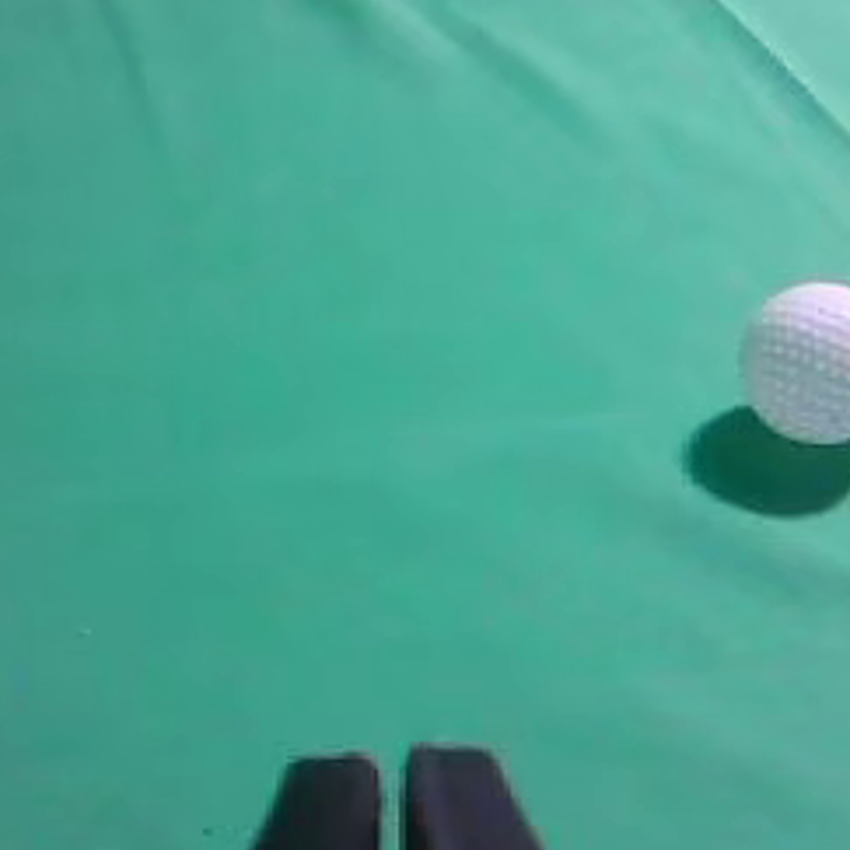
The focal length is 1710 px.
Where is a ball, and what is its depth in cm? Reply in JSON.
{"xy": [827, 348], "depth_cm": 38.8}
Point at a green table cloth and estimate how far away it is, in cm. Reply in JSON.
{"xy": [267, 281], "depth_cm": 46.1}
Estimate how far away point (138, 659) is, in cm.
35.0
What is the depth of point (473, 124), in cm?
52.5
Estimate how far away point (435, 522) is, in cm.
38.8
